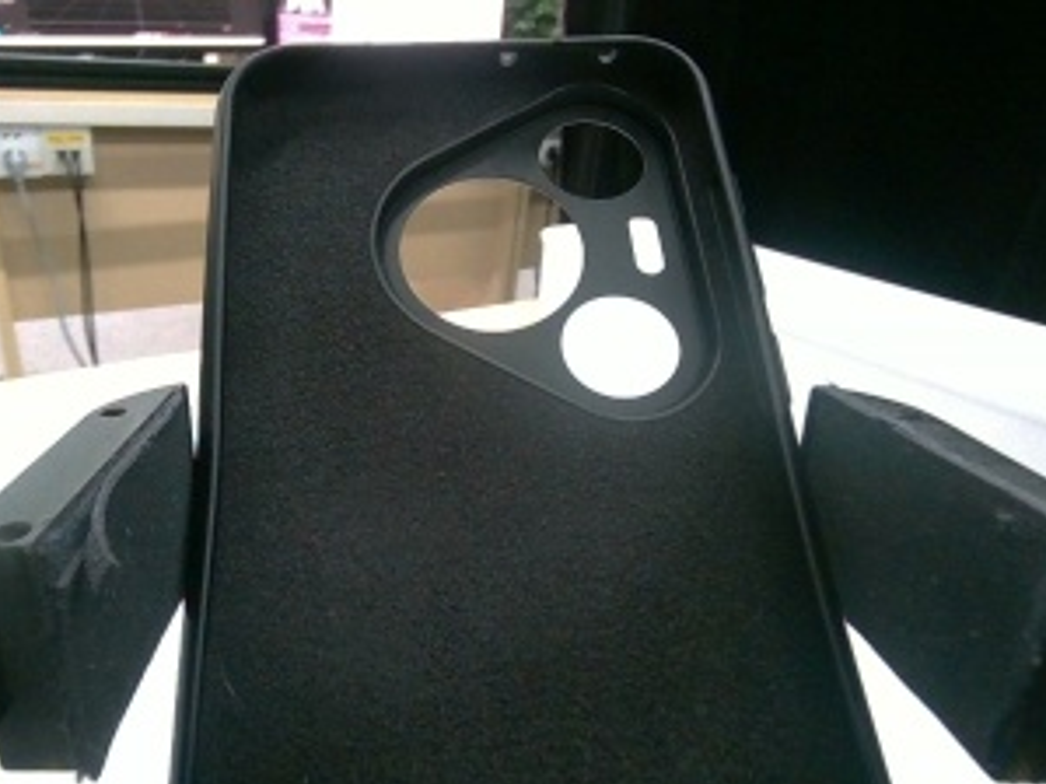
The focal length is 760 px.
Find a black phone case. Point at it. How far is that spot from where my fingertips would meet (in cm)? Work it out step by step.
Where the fingertips would meet: pixel (483, 434), depth ≈ 11.2 cm
Black phone case: pixel (516, 649), depth ≈ 8.8 cm
Forward = object depth - fingertip depth = 8.8 - 11.2 = -2.4 cm
Right of the fingertips ≈ 0.2 cm
Down from the fingertips ≈ 2.4 cm
Straight-line distance = √(forward² + right² + down²) = √((-2.4)² + 0.2² + 2.4²) = 3.4 cm
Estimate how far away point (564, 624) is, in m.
0.09
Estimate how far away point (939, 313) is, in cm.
32.1
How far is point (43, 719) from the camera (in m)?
0.07
